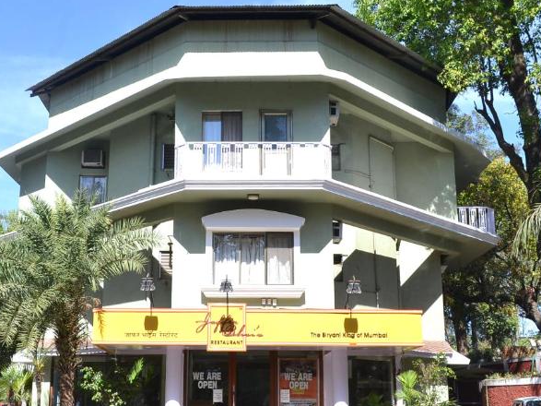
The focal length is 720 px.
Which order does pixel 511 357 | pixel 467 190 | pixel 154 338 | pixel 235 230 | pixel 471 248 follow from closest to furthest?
pixel 154 338
pixel 235 230
pixel 471 248
pixel 467 190
pixel 511 357

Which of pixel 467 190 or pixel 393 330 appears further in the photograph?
pixel 467 190

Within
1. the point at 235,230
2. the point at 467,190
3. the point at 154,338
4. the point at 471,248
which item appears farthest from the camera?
the point at 467,190

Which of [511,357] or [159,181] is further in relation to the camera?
[511,357]

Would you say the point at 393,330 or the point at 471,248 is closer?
the point at 393,330

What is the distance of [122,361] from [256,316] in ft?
17.1

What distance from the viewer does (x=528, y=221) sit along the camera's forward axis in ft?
50.6

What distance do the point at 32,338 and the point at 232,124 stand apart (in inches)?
309

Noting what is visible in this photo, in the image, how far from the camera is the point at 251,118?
19.8 meters

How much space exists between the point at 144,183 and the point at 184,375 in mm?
5677

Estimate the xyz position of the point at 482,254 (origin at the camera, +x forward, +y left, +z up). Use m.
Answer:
(23.97, -6.91, -1.69)

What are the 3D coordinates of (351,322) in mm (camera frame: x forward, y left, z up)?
(16022, -1793, -2651)

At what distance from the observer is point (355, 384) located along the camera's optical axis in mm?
19744

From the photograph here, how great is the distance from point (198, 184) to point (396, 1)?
946cm

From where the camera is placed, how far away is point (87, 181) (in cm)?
2273

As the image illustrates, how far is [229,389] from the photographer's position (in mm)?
18436

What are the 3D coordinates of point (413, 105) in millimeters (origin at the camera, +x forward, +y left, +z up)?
(22701, -4385, 2985)

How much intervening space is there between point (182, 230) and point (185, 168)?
1632mm

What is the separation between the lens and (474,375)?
34670 millimetres

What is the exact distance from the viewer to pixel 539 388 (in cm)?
1873

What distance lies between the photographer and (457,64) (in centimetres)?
2127

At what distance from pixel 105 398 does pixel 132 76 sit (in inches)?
371

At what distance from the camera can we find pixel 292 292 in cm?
1812
